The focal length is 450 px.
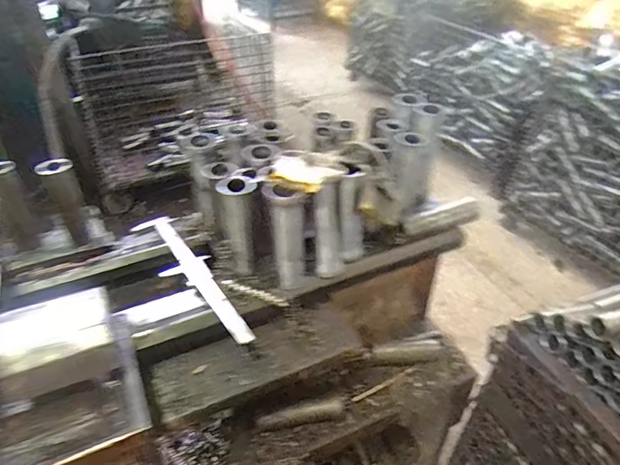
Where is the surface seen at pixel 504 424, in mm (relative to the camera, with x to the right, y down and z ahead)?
(459, 455, 1104)

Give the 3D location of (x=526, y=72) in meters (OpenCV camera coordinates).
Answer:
(1.066, -0.791, 2.302)

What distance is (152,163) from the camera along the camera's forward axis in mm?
2242

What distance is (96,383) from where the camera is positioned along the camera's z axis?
60.0 cm

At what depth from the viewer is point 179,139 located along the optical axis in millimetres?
2373

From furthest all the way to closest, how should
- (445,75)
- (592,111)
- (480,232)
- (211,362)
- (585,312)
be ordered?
1. (445,75)
2. (480,232)
3. (592,111)
4. (585,312)
5. (211,362)

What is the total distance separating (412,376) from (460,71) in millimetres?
2024

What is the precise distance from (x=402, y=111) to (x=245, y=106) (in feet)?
5.264

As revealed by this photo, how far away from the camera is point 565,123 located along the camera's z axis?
1.889 m

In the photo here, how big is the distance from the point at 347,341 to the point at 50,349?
0.488 metres

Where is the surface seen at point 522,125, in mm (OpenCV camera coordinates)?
(949, -481, 2087)

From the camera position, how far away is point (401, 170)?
90.9 centimetres

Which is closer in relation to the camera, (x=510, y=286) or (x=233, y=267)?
(x=233, y=267)

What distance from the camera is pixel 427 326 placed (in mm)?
1139

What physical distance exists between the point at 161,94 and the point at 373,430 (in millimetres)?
2198

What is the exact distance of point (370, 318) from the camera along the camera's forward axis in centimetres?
103.2

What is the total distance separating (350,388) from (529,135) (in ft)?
5.118

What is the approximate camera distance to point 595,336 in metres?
0.875

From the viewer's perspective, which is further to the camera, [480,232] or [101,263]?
[480,232]

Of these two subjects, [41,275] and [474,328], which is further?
[474,328]

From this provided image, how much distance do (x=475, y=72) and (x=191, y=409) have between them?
2321mm

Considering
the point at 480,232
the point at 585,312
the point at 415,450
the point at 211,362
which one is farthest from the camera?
the point at 480,232

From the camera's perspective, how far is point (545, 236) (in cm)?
211.3
